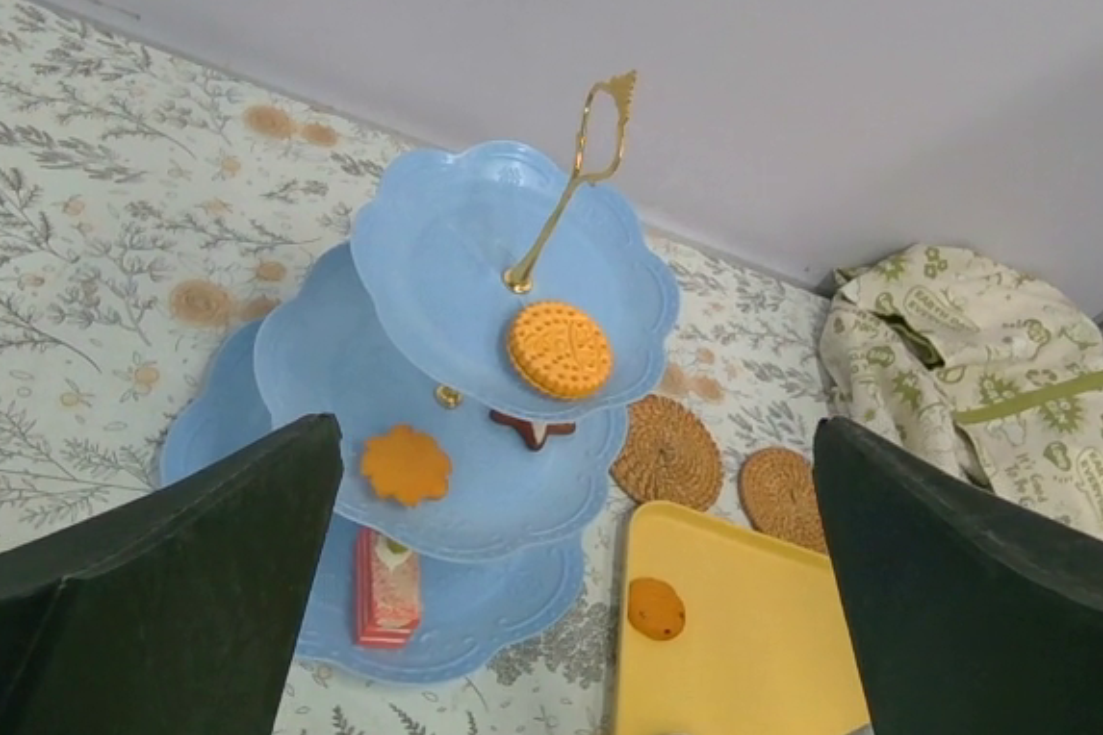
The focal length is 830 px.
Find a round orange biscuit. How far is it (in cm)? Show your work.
Location: (561, 354)
Opposite edges: (515, 321), (605, 380)
Span in pixels = √((605 - 515)² + (380 - 321)²) = 108 px
Real span ≈ 4.6 cm
Depth = focal length × real span / span in pixels = 830 × 4.6 / 108 = 35.4 cm
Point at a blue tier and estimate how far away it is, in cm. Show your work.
Location: (447, 224)
Opposite edges: (366, 206), (662, 354)
Span in pixels = √((662 - 366)² + (354 - 206)²) = 331 px
Real span ≈ 15.0 cm
Depth = focal length × real span / span in pixels = 830 × 15.0 / 331 = 37.6 cm
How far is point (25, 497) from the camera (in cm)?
42.2
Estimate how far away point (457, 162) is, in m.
0.401
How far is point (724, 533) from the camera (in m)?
0.610
